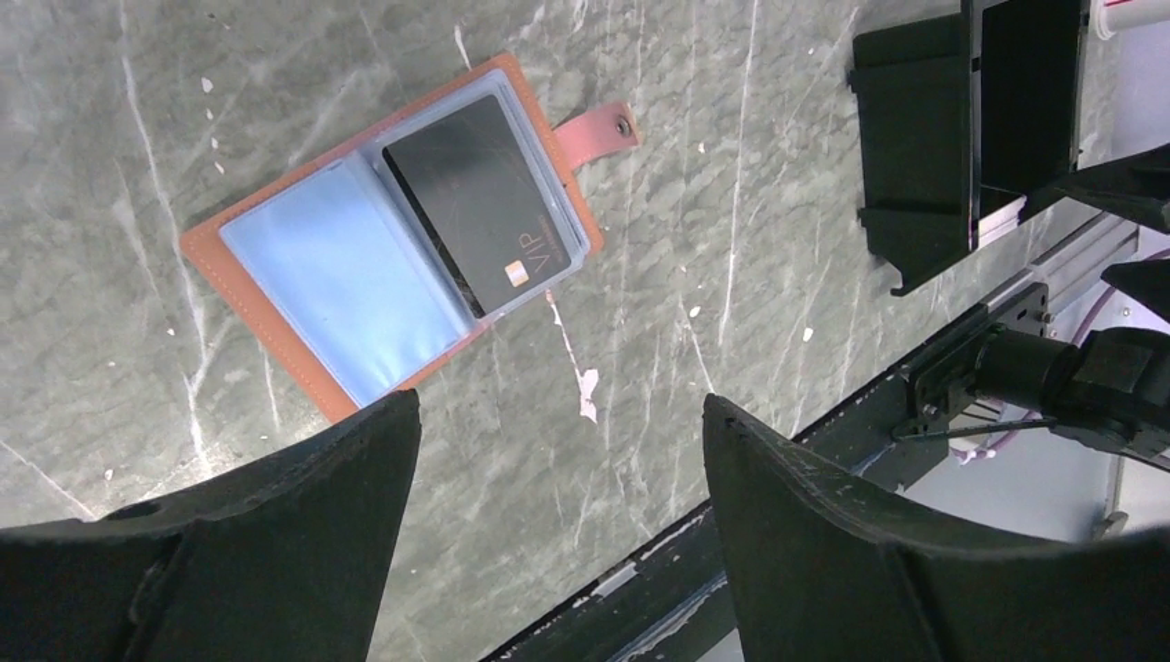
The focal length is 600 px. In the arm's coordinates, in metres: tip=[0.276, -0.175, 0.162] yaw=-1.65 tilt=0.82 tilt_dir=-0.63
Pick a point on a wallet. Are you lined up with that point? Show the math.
Wallet: at (388, 248)
Spot straight below the gripper: (418, 314)
Error right in the image ≈ -0.012 m
Error up in the image ≈ 0.029 m
Image right, in the arm's axes = (cos(yaw), sin(yaw)) = (cos(-1.65), sin(-1.65)) = (-0.079, -0.997)
Image up, in the arm's axes = (-sin(yaw), cos(yaw)) = (0.997, -0.079)
Move = error right × image right + error up × image up = -0.012 × (-0.079, -0.997) + 0.029 × (0.997, -0.079) = (0.030, 0.010) m
Target = tip + move = (0.276, -0.175) + (0.030, 0.010) = (0.306, -0.165) m
Length of the move = √(0.030² + 0.010²) = 0.032 m
Lined up (within 0.02 m)? 0.032 ≥ 0.02, so no
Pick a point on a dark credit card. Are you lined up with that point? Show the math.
Dark credit card: at (457, 164)
Spot straight below the gripper: (418, 314)
Error right in the image ≈ 0.017 m
Error up in the image ≈ 0.065 m
Image right, in the arm's axes = (cos(yaw), sin(yaw)) = (cos(-1.65), sin(-1.65)) = (-0.079, -0.997)
Image up, in the arm's axes = (-sin(yaw), cos(yaw)) = (0.997, -0.079)
Move = error right × image right + error up × image up = 0.017 × (-0.079, -0.997) + 0.065 × (0.997, -0.079) = (0.063, -0.022) m
Target = tip + move = (0.276, -0.175) + (0.063, -0.022) = (0.339, -0.197) m
Length of the move = √(0.063² + (-0.022)²) = 0.067 m
Lined up (within 0.02 m)? 0.067 ≥ 0.02, so no
